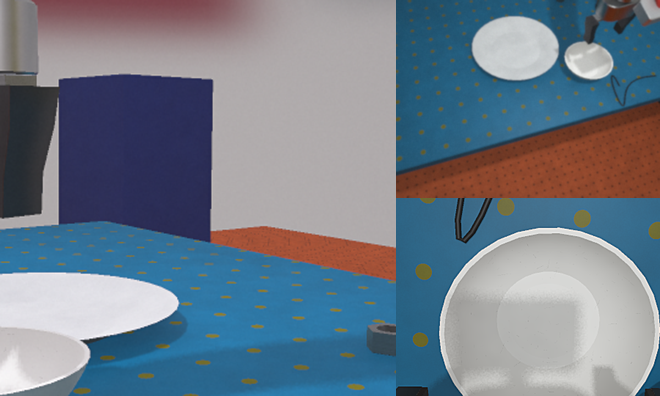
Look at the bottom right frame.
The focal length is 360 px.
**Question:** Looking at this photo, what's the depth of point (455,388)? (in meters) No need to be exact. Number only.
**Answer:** 0.28

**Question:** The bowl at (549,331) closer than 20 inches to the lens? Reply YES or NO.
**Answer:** YES

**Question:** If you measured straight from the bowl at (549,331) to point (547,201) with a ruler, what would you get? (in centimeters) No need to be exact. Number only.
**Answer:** 9

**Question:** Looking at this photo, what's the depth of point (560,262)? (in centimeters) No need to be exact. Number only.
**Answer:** 24

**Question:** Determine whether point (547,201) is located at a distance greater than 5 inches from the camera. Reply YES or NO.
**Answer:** YES

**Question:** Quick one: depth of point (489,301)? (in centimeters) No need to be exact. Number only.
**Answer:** 25

